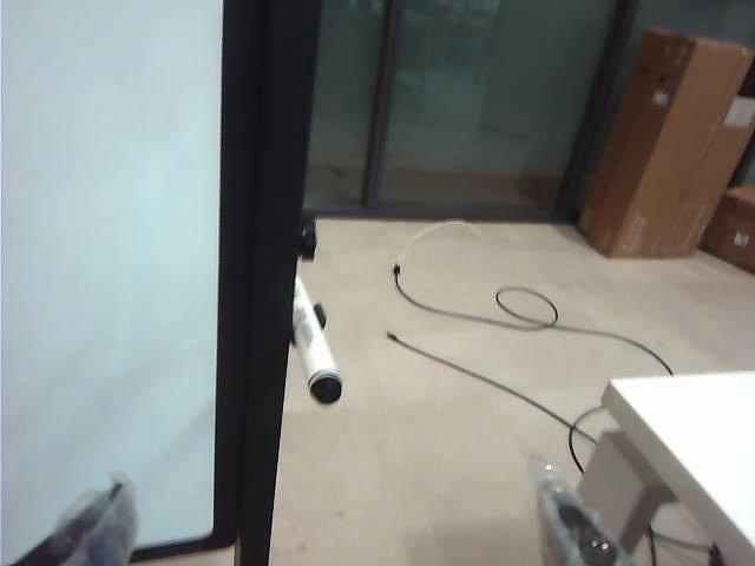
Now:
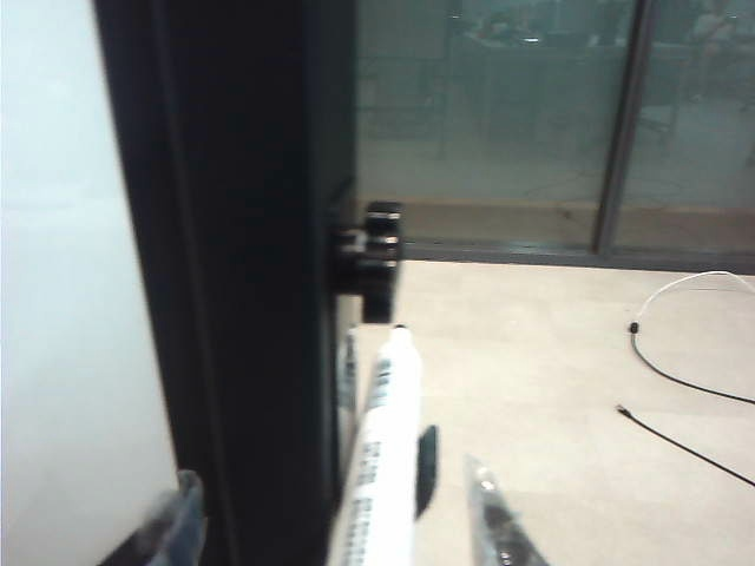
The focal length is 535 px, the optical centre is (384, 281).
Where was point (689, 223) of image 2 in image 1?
[435, 181]
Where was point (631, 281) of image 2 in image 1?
[393, 230]
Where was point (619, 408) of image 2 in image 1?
[388, 334]
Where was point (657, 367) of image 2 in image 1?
[414, 299]
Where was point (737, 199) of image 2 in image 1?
[468, 162]
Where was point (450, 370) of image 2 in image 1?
hidden
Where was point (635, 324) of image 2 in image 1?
[397, 267]
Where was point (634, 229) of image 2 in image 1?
[394, 186]
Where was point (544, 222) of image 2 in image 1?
[321, 179]
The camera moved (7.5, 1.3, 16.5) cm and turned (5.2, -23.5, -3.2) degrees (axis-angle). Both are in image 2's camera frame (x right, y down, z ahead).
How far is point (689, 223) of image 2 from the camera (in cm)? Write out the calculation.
In image 1: (435, 181)
Lens distortion: small
Without the rotation = (435, 181) rotated by (-5.2, 23.5, 3.2) degrees = (683, 231)
Shift in y = 231 − 223 = 8 px, too small to triangulate
Depth by eye ≈ 210.4 cm
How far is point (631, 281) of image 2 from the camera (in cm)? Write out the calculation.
In image 1: (393, 230)
Lens distortion: small
Without the rotation = (393, 230) rotated by (-5.2, 23.5, 3.2) degrees = (629, 284)
Shift in y = 284 − 281 = 3 px, too small to triangulate
Depth by eye ≈ 211.1 cm
